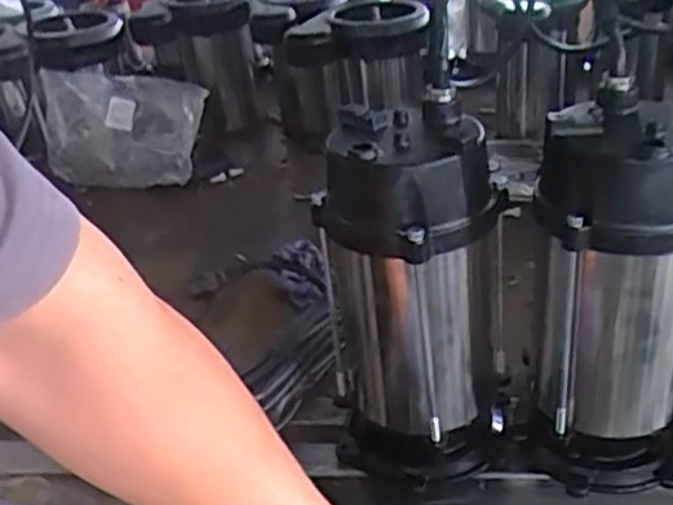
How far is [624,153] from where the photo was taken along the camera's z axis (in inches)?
18.69

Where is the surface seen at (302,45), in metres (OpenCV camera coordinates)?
(-0.045, -0.284, 1.068)

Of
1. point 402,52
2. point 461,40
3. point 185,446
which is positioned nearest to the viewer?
point 185,446

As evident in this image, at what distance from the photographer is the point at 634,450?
0.58m

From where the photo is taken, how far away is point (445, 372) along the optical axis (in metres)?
0.59

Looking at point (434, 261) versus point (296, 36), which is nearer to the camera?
point (434, 261)

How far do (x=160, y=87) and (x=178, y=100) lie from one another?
4.0 cm

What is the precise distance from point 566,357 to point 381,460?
0.18 m

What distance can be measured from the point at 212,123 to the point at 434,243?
96.6 centimetres

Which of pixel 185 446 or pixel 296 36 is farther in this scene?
pixel 296 36

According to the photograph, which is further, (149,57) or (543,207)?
(149,57)

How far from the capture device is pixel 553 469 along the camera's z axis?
61.1 cm

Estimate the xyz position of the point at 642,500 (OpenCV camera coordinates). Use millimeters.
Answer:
(249, 202, 605)

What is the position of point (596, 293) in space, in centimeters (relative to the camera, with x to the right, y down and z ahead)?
(18.1, 2.9, 52.2)

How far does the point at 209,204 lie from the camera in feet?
3.97

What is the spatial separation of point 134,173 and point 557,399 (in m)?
0.85

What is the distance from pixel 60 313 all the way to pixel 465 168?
0.914ft

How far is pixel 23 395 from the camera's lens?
0.35m

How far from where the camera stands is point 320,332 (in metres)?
0.74

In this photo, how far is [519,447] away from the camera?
24.79 inches

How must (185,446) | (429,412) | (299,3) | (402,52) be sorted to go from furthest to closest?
(299,3)
(402,52)
(429,412)
(185,446)

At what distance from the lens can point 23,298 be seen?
12.47 inches

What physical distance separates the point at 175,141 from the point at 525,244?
588 millimetres
